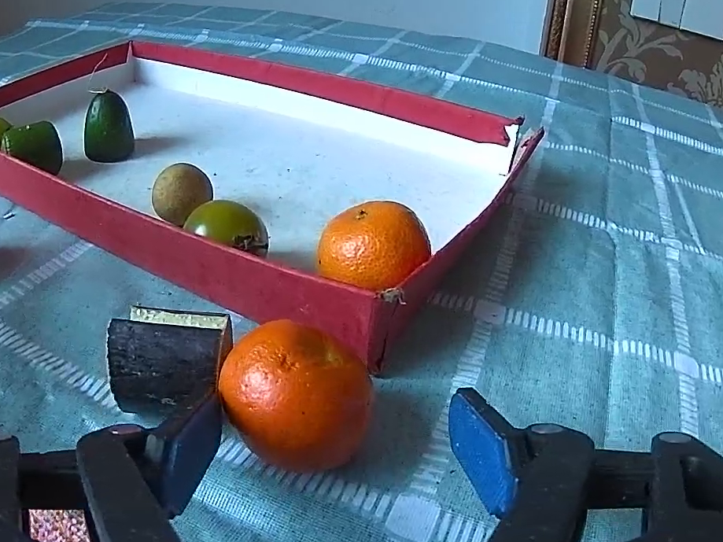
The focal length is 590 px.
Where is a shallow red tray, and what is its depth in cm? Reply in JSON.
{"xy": [153, 225], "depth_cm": 21.5}
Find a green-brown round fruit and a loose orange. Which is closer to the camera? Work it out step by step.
Green-brown round fruit: pixel (228, 225), depth ≈ 22.2 cm
Loose orange: pixel (296, 394), depth ≈ 14.3 cm
Depths: 14.3 < 22.2
Closer: loose orange
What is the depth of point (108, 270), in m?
0.243
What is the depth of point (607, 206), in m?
0.322
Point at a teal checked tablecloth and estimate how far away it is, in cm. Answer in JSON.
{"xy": [694, 285], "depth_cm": 25.8}
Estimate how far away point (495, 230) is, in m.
0.289
